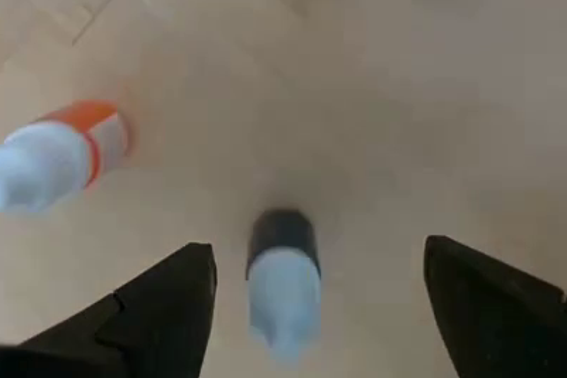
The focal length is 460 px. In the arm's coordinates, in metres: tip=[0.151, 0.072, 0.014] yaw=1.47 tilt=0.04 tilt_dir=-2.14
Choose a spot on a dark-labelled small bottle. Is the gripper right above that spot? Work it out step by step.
Dark-labelled small bottle: at (283, 276)
Going straight down, the gripper lands at: (320, 205)
Error right in the image ≈ -0.010 m
Error up in the image ≈ -0.007 m
Image right, in the arm's axes = (cos(yaw), sin(yaw)) = (cos(1.47), sin(1.47)) = (0.101, 0.995)
Image up, in the arm's axes = (-sin(yaw), cos(yaw)) = (-0.995, 0.101)
Move = error right * image right + error up * image up = -0.010 * (0.101, 0.995) + (-0.007) * (-0.995, 0.101) = (0.006, -0.011) m
Goal = tip + move = (0.151, 0.072) + (0.006, -0.011) = (0.157, 0.061) m
Length of the move = sqrt(0.006^2 + (-0.011)^2) = 0.013 m
Lined up (within 0.02 m)? 0.013 < 0.02, so yes
